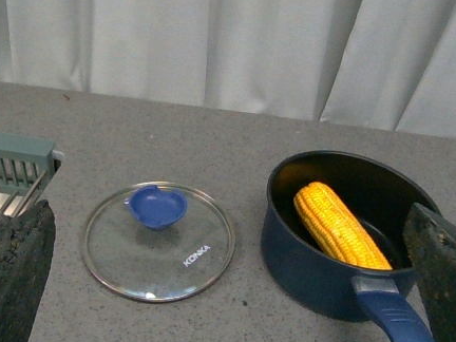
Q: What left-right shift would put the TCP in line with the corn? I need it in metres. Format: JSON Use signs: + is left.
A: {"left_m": -0.137}
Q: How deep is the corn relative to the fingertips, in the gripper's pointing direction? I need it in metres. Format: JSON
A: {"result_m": 0.234}
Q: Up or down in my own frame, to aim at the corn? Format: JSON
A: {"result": "down"}
